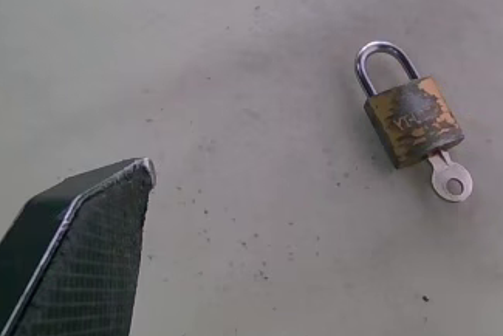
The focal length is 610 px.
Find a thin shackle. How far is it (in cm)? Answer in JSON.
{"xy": [378, 47], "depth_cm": 19.9}
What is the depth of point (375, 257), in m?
0.17
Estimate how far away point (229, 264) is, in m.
0.17
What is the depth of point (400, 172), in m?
0.18
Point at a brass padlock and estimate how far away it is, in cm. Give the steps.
Location: (417, 126)
Edges: (371, 43), (456, 201)
Size in the image = √((456 − 371)² + (201 − 43)²) = 179 px
Physical size ≈ 5.8 cm
Distance from the camera = focal length × physical size ÷ size in the image = 610 × 5.8 ÷ 179 = 19.8 cm
